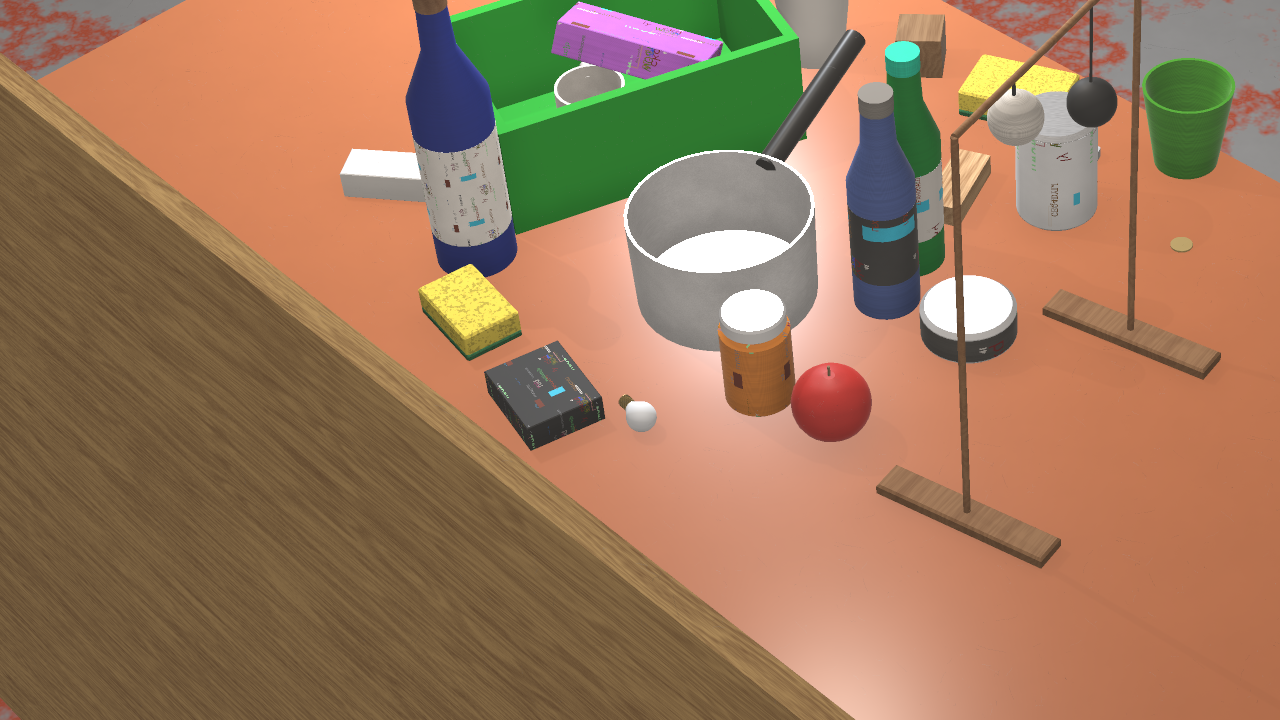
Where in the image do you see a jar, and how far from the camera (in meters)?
[756, 353], 2.328 meters

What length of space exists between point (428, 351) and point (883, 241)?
1.393 feet

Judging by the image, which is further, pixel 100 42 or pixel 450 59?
pixel 100 42

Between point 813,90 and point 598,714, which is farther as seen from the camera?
point 813,90

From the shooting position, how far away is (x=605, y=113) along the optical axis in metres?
2.55

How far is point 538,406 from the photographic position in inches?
93.90

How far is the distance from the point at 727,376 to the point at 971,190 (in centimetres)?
34.3

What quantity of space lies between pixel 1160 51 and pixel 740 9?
1209mm

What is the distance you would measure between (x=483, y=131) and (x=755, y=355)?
13.27 inches

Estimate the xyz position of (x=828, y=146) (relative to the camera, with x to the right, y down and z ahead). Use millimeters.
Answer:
(181, -205, 2651)

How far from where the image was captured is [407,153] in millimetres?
2663

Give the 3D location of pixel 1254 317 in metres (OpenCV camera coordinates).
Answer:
(0.537, -0.037, 2.414)

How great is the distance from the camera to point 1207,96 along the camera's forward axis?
256.2cm

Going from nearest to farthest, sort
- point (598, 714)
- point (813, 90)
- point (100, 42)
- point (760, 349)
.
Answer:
point (598, 714)
point (760, 349)
point (813, 90)
point (100, 42)

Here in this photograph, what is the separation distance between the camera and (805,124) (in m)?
2.52

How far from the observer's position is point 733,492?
2.32 m

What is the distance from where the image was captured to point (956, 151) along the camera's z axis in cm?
200.6

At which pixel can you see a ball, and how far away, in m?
(1091,102), 2.146 m

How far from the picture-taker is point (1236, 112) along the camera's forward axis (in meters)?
3.62
